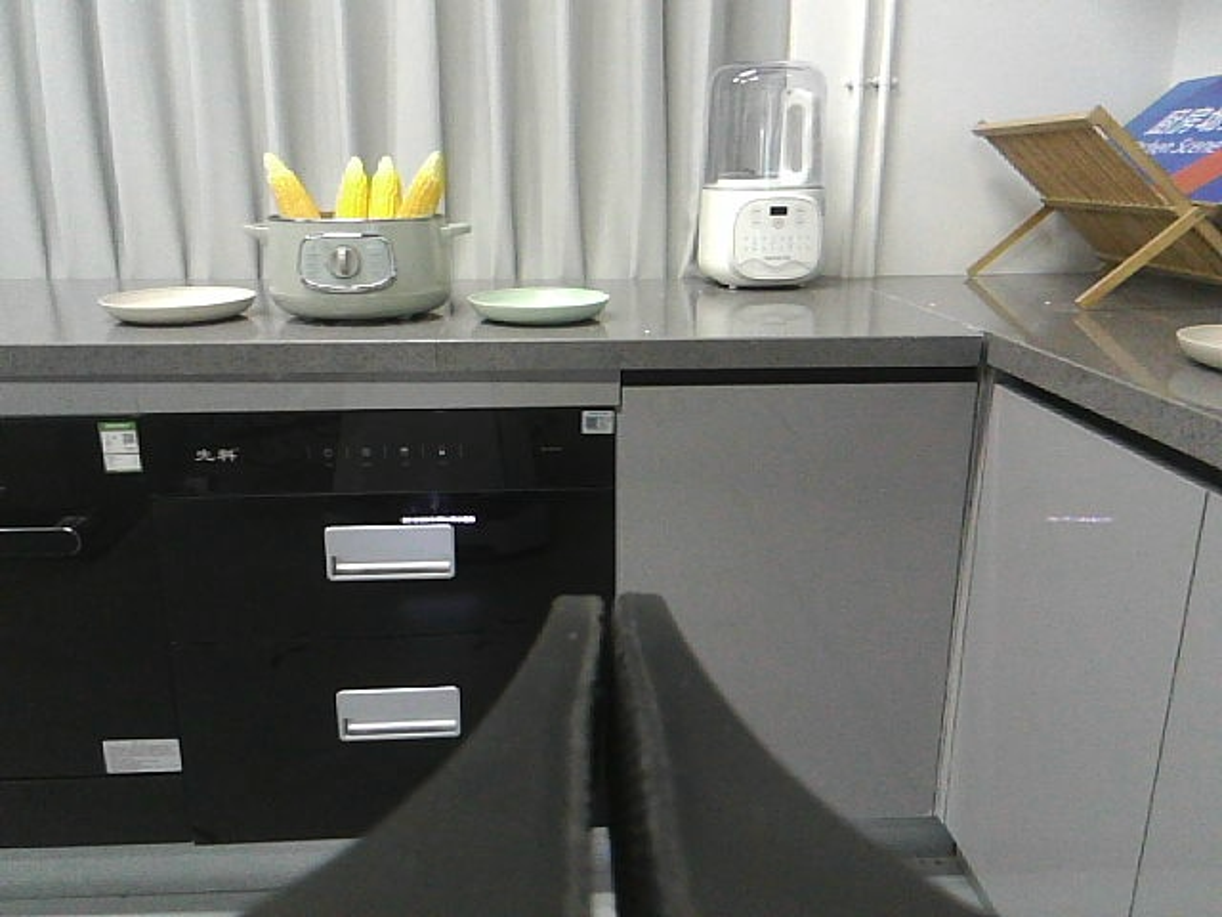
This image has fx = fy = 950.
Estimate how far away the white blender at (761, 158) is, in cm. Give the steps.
Actual size ≈ 36.2 cm
Endpoints: (758, 286), (764, 64)
Apparent size = √((764 − 758)² + (286 − 64)²) = 222 px
Depth = focal length × actual size / apparent size = 950 × 36.2 / 222 = 154.9 cm
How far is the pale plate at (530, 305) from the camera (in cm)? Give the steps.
Actual size ≈ 17.4 cm
Endpoints: (474, 305), (604, 305)
Apparent size = 604 − 474 = 130 px
Depth = focal length × actual size / apparent size = 950 × 17.4 / 130 = 127.2 cm
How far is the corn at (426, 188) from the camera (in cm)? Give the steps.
Actual size ≈ 9.2 cm
Endpoints: (412, 216), (442, 157)
Apparent size = √((442 − 412)² + (216 − 157)²) = 66 px
Depth = focal length × actual size / apparent size = 950 × 9.2 / 66 = 132.4 cm
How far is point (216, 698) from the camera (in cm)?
128.0
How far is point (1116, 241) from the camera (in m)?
1.60
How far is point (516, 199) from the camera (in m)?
1.74
